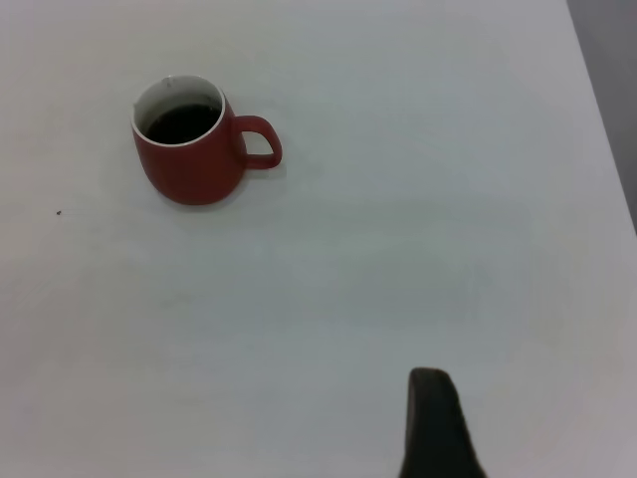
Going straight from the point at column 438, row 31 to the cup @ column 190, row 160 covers 33.8 cm.
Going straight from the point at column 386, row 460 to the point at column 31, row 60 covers 56.0 cm.
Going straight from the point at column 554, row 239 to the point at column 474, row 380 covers 15.7 cm.
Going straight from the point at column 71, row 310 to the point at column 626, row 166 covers 89.9 cm.
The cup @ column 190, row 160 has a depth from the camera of 51.9 cm.
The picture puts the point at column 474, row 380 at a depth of 48.2 cm.
